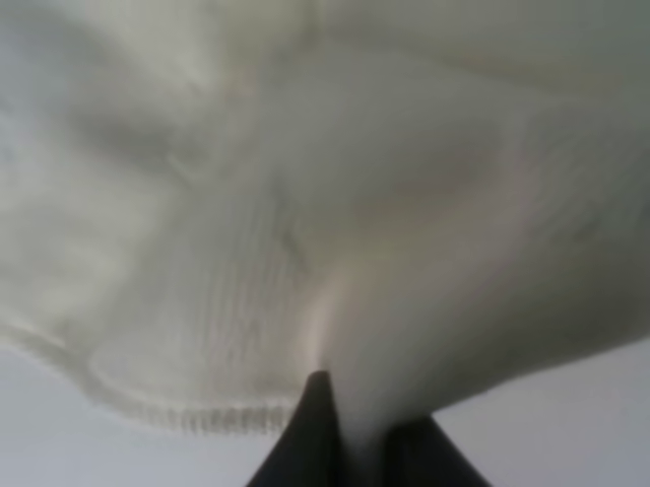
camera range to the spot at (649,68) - 0.149 meters
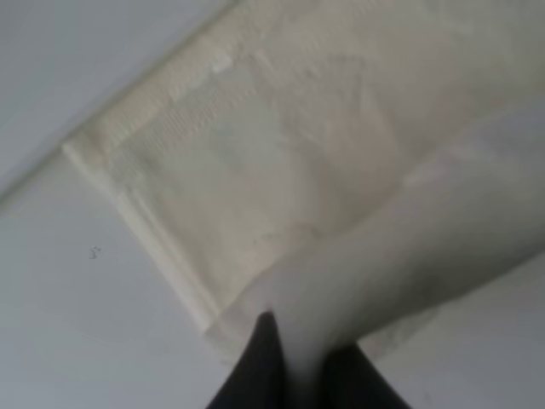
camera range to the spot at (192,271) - 0.200 meters
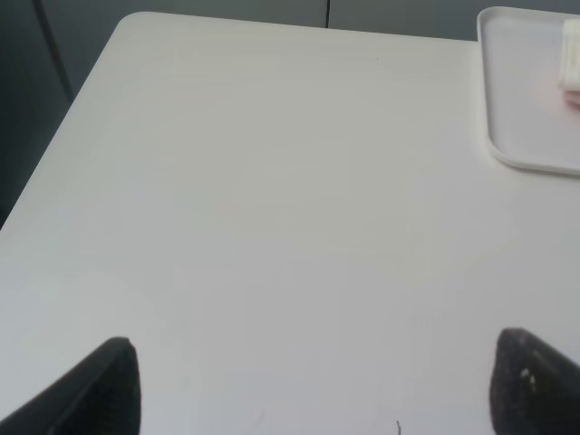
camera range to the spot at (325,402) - 0.379 meters
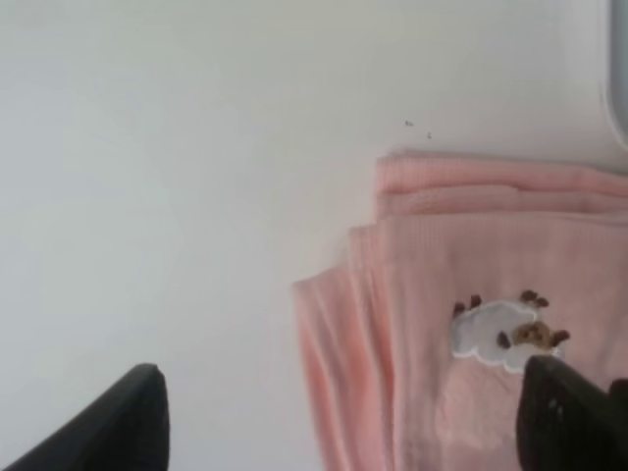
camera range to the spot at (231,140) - 0.219 meters
